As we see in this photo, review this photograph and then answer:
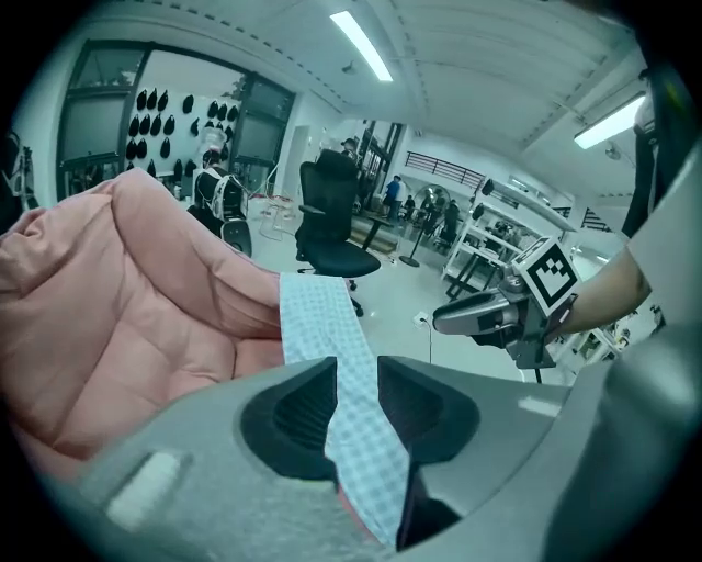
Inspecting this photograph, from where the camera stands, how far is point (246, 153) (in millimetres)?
2066

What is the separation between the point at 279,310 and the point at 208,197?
1.468 meters

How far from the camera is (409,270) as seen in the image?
7.936 ft

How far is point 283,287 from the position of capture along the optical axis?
42.3 cm

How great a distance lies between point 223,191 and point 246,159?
1751 millimetres

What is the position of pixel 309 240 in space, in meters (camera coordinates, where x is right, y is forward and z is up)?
(-0.322, 1.165, 0.234)

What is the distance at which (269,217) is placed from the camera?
8.076 feet

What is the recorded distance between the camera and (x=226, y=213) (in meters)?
1.247

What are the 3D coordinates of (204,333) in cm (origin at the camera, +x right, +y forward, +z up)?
(-35.4, 29.8, -14.3)

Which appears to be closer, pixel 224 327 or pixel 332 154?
pixel 224 327

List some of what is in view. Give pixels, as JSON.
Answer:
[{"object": "checked cloth", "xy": [352, 405]}]

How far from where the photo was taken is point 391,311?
4.871 ft

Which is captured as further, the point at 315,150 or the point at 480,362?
the point at 315,150

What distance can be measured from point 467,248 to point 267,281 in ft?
8.926

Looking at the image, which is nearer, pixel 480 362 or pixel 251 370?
pixel 251 370

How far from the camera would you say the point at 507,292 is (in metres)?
0.170

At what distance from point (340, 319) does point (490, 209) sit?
2.722 m

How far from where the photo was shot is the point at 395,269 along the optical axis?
232.1cm
